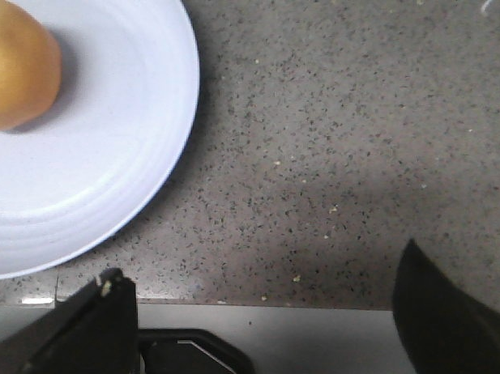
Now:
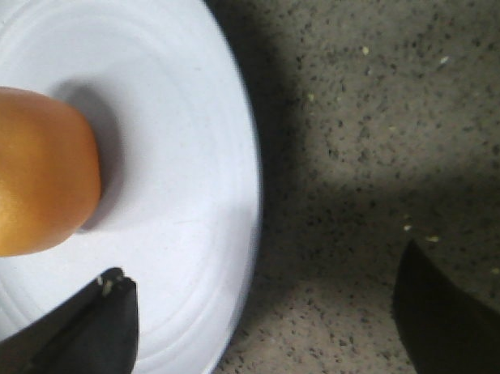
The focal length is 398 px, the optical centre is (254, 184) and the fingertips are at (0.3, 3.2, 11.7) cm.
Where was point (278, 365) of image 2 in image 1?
[168, 240]
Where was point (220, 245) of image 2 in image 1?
[147, 151]
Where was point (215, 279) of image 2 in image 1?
[138, 173]
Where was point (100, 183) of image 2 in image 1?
[56, 93]
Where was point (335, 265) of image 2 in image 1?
[221, 174]
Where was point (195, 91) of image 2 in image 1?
[150, 55]
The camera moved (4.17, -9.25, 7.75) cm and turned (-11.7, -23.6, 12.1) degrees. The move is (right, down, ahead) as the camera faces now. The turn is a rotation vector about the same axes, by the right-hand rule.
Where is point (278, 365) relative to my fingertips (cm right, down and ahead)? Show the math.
Same point in image 1: (168, 240)
Lens distortion: small
With the camera's turn undone = (168, 240) rotated by (11.7, 23.6, -12.1) degrees = (339, 157)
Parallax in y = 157 - 365 = -208 px
Pixels from centre = 157 - 184 = -27 px
Depth = (focal length · move down - pixels from centre · move ahead) / parallax = (398 · (-9.25) - (-27) · 7.75) / (-208) = (-3681.5 - (-209.25)) / (-208) = -3472.25 / (-208) = 16.7 cm
Right of the camera = (x - centre x) · depth / focal length = (278 - 254) · 16.7 / 398 = 1.0 cm
Down from the camera = (y - centre y) · depth / focal length = (365 - 184) · 16.7 / 398 = 7.6 cm
Offset = (right, down, depth) - fingertips = (1.0, 7.6, 16.7) - (0.3, 3.2, 11.7) = (0.7, 4.4, 5.0) cm
If I closed now, would that point be between the fingertips? no
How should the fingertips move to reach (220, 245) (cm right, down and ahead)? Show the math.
Same point in image 1: (147, 151)
Lens distortion: small
With the camera's turn undone = (147, 151) rotated by (11.7, 23.6, -12.1) degrees = (299, 74)
Parallax in y = 74 - 245 = -171 px
Pixels from centre = 74 - 184 = -110 px
Depth = (focal length · move down - pixels from centre · move ahead) / parallax = (398 · (-9.25) - (-110) · 7.75) / (-171) = (-3681.5 - (-852.5)) / (-171) = -2829 / (-171) = 16.5 cm
Right of the camera = (x - centre x) · depth / focal length = (220 - 254) · 16.5 / 398 = -1.4 cm
Down from the camera = (y - centre y) · depth / focal length = (245 - 184) · 16.5 / 398 = 2.5 cm
Offset = (right, down, depth) - fingertips = (-1.4, 2.5, 16.5) - (0.3, 3.2, 11.7) = (-1.7, -0.7, 4.8) cm
If I closed now, would that point be between the fingertips? no
